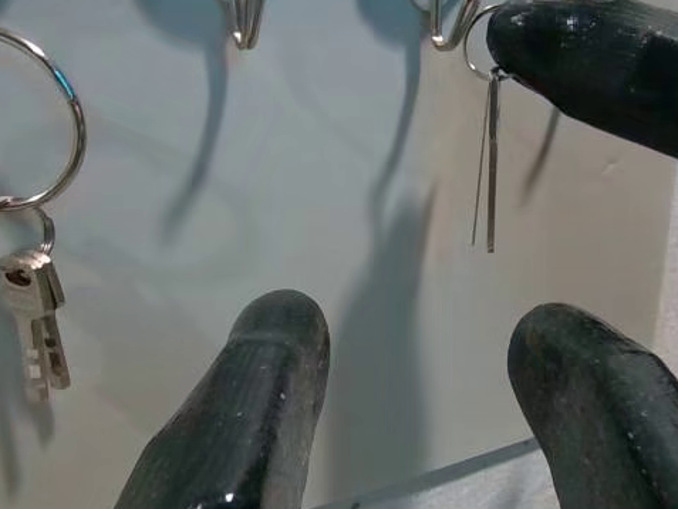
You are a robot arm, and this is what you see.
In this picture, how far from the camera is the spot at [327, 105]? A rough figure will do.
7 inches
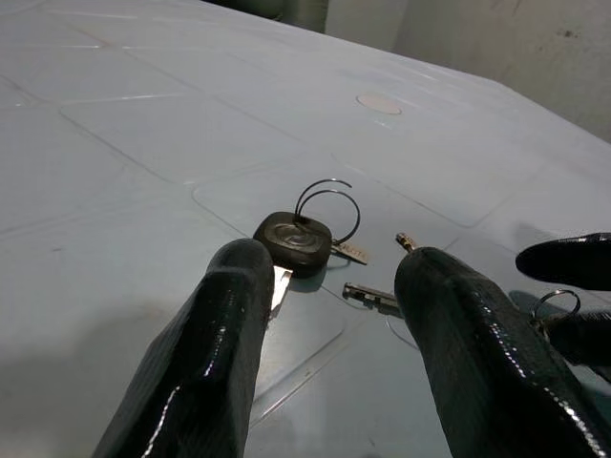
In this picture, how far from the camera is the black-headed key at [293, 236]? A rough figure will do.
7 inches
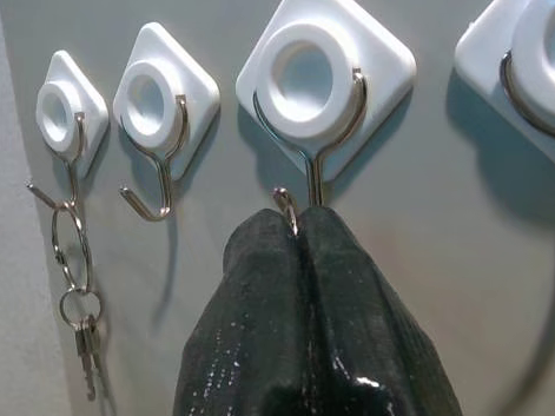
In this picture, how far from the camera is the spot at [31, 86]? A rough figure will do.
9 inches
